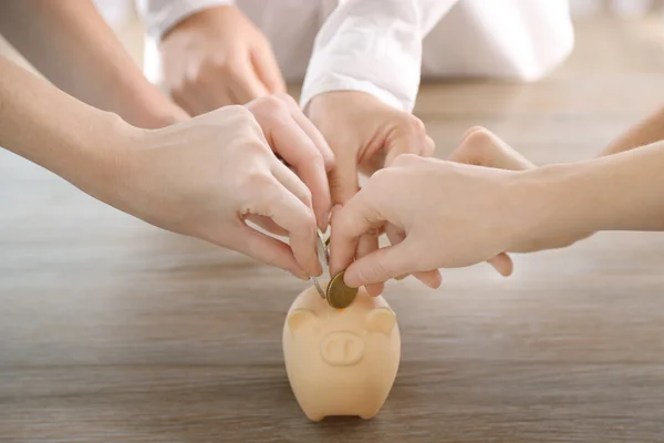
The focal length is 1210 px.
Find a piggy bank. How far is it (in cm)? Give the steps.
Location: (341, 354)
Edges: (325, 282), (346, 414)
Size in pixels = √((346 − 325)² + (414 − 282)²) = 134 px
Physical size ≈ 8.8 cm
Depth = focal length × physical size ÷ size in pixels = 1210 × 8.8 ÷ 134 = 79.5 cm
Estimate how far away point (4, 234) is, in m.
1.031
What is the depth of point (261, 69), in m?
1.057
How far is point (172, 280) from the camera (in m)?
0.958
